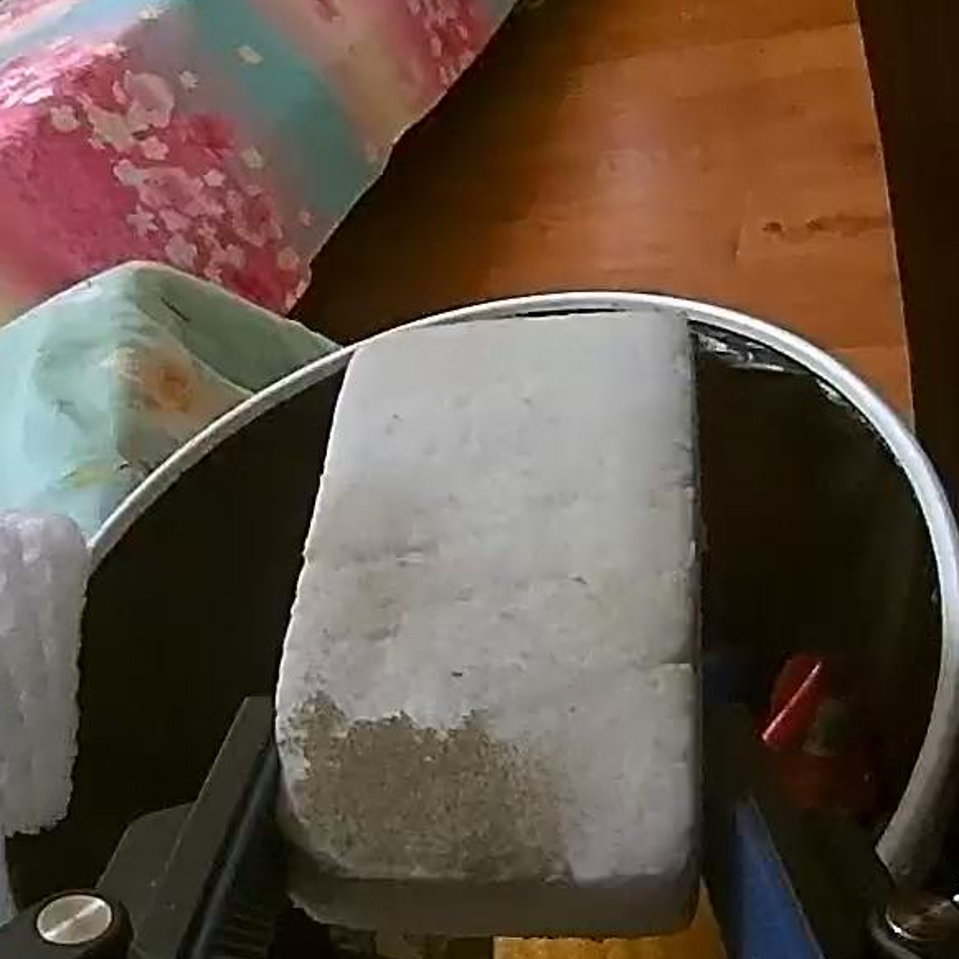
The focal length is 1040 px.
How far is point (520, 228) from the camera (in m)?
1.287
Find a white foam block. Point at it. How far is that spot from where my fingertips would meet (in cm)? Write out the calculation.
Where the fingertips would meet: pixel (495, 754), depth ≈ 12.9 cm
White foam block: pixel (502, 603), depth ≈ 10.8 cm
Ahead = object depth - fingertip depth = 10.8 - 12.9 = -2.1 cm
Right of the fingertips ≈ 0.1 cm
Down from the fingertips ≈ -2.2 cm
Straight-line distance = √(ahead² + right² + down²) = √((-2.1)² + 0.1² + (-2.2)²) = 3.0 cm
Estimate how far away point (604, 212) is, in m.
1.252
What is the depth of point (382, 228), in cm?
140.0
